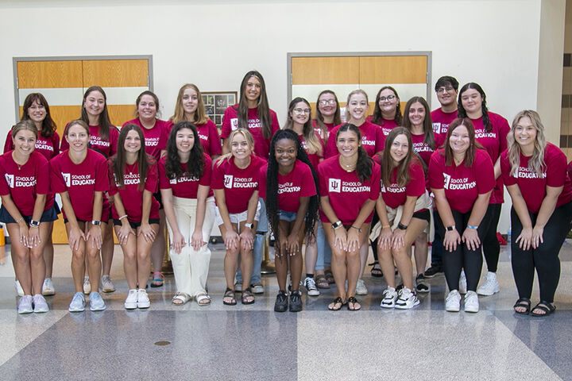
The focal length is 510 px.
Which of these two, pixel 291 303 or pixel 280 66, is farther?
pixel 280 66

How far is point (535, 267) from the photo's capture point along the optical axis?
396cm

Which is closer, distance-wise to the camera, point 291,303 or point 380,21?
point 291,303

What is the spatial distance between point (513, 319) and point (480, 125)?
5.54ft

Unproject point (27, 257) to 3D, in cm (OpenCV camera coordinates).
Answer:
(-199, 52, 393)

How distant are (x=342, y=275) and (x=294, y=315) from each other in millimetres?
497

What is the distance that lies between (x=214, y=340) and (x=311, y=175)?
4.50 feet

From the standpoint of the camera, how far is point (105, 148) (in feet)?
14.9

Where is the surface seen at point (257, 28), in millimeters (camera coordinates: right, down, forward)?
(-359, -1999, 6312)

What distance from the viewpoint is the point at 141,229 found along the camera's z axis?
13.3ft

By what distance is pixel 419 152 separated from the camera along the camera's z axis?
14.5ft

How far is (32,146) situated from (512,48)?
5.44 meters

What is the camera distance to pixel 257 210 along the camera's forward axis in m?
4.29

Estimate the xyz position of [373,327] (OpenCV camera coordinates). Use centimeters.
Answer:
(60, 93, 348)

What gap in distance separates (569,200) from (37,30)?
20.2 feet

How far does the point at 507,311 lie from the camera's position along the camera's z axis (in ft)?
12.5

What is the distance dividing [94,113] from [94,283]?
1.48m

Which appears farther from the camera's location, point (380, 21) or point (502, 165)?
point (380, 21)

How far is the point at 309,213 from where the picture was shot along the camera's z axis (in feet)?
12.8

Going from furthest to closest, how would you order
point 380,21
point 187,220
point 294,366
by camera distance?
point 380,21 > point 187,220 > point 294,366

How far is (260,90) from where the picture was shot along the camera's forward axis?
4.62 meters

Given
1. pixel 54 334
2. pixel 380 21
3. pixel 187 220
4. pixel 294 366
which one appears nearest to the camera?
pixel 294 366

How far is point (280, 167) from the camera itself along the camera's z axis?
3.83 m
